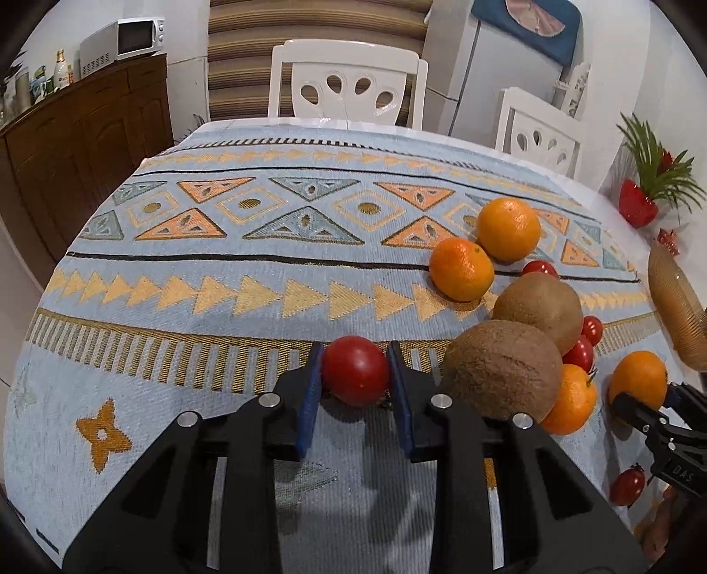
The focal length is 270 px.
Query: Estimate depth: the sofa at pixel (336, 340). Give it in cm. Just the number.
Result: Can't see any sofa.
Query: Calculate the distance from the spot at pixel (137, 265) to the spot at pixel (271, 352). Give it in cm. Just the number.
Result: 12.5
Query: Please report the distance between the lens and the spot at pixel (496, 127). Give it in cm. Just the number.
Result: 54.1
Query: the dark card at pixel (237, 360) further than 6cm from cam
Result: Not in the image.
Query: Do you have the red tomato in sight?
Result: Yes.
